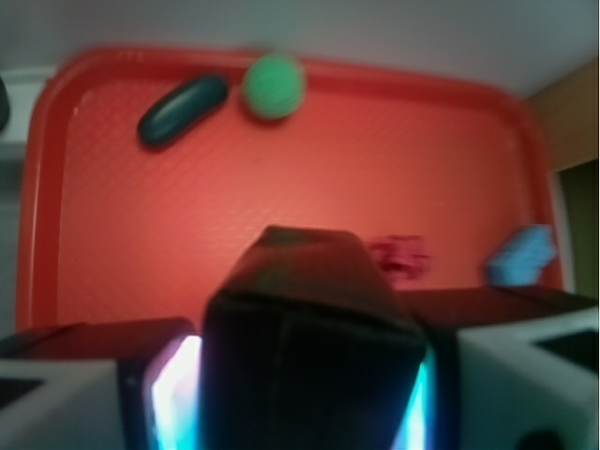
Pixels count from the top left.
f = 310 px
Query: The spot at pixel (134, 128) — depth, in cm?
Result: 20.2
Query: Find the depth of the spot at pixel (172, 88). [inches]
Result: 8.1
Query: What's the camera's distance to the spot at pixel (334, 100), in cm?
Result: 23.7
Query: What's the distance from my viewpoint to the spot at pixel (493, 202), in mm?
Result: 259
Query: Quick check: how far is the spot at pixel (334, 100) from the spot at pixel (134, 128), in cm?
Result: 14.6
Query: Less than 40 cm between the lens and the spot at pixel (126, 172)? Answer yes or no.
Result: Yes.
